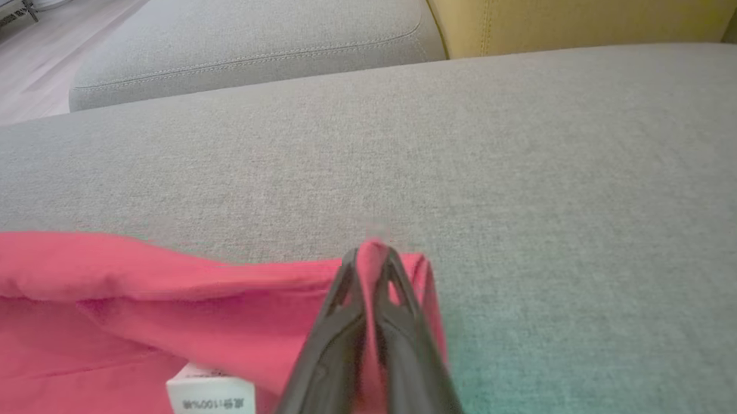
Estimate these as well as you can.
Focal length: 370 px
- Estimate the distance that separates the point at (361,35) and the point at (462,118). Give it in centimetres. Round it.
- 31 cm.
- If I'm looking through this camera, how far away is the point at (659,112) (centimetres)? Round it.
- 23 cm.
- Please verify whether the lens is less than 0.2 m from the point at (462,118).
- Nope.
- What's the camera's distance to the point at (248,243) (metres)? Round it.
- 0.18 m.
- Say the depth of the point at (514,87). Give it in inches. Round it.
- 11 in.
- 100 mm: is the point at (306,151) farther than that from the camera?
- Yep.
